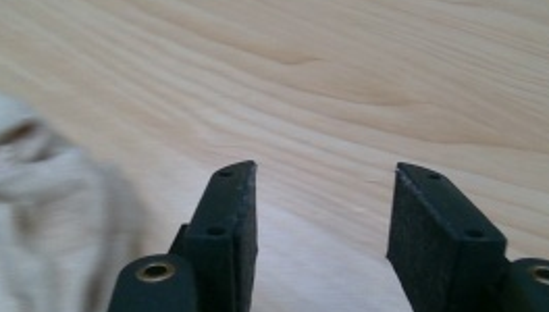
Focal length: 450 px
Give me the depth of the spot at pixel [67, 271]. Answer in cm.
around 13.9 centimeters

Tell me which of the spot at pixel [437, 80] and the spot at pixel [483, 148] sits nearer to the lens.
the spot at pixel [483, 148]

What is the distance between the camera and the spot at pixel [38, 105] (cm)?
around 19.8 centimeters

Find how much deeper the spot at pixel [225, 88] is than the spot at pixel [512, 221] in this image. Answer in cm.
around 4.5 centimeters

